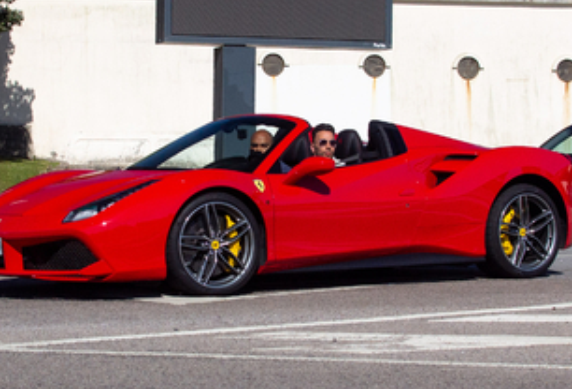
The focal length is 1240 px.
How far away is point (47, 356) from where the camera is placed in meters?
6.44

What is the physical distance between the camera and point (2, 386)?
5.66 meters

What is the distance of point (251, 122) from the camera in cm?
960

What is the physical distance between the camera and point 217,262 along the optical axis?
28.8 ft

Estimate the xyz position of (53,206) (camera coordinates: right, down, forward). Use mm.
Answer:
(-1583, 83, 8397)

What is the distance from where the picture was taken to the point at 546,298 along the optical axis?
8.98 metres

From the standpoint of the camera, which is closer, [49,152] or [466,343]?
[466,343]

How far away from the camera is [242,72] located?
16547 mm

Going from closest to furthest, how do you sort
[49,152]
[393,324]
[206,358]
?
[206,358], [393,324], [49,152]

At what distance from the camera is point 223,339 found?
705cm

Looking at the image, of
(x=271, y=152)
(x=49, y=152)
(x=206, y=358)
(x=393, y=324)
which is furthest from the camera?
(x=49, y=152)

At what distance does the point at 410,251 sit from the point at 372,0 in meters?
8.11

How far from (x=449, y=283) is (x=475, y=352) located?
3.19 metres

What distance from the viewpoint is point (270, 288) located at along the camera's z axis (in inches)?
370

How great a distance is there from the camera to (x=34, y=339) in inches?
274

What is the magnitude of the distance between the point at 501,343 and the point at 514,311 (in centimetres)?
129

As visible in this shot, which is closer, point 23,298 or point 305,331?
point 305,331

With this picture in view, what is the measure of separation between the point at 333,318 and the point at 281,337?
82cm

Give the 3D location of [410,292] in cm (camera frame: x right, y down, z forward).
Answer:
(92, 73, 923)

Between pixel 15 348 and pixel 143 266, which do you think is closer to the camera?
pixel 15 348

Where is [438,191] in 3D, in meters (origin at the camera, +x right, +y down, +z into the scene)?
(1.17, -0.02, 9.61)

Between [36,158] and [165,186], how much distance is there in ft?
71.8

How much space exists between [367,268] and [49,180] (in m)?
2.58
